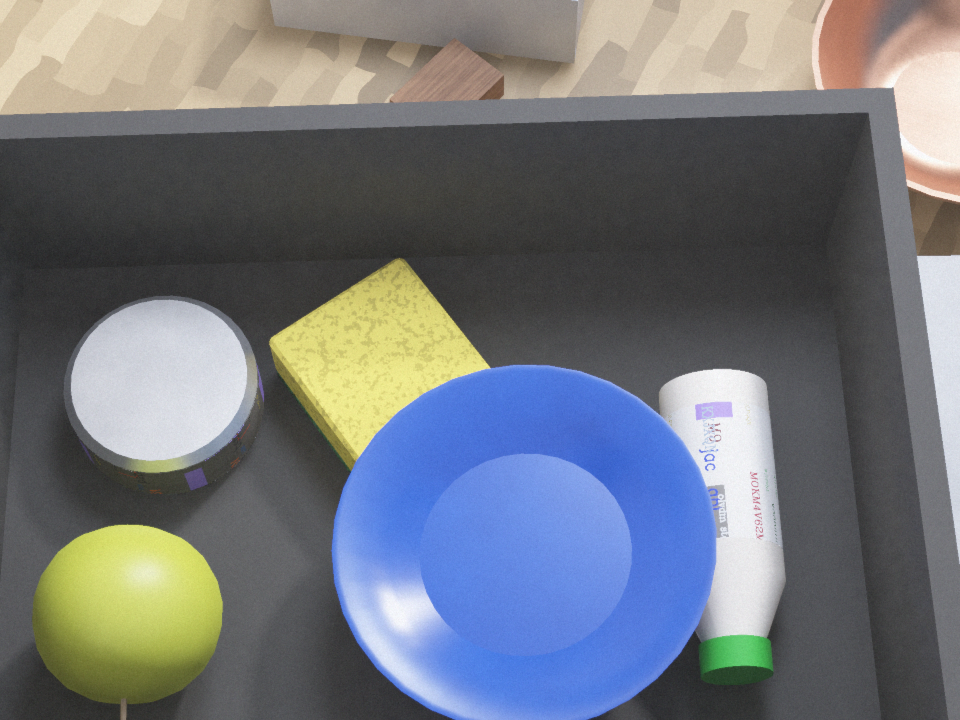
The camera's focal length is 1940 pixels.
> Say the depth of the bottle @ x=742, y=516. Answer in a sentence.
It's roughly 0.804 metres from the lens.
> Tell me the distance from the viewpoint to the can @ x=164, y=394. Tell me briefly.
About 0.843 metres.
> How far is the bottle @ x=742, y=516 located from the plate @ x=524, y=546? Tell me briefly.
About 0.091 metres apart.
> Estimate depth: the spot at x=848, y=335. Tell me briefly.
Maybe 0.861 metres.
> Guess how far the plate @ x=524, y=546 is from the lens. Tell me briefly.
Around 0.804 metres.
> Distance of the spot at x=661, y=602 from the lens? Tell me briefly.
Estimated at 0.781 metres.
> Is it the spot at x=493, y=548 or the spot at x=607, y=20 that's farther from the camera? Answer in a sentence.
The spot at x=607, y=20 is more distant.
> From the camera, how far is the spot at x=729, y=172? Answer in a sentence.
The spot at x=729, y=172 sits about 0.845 metres away.
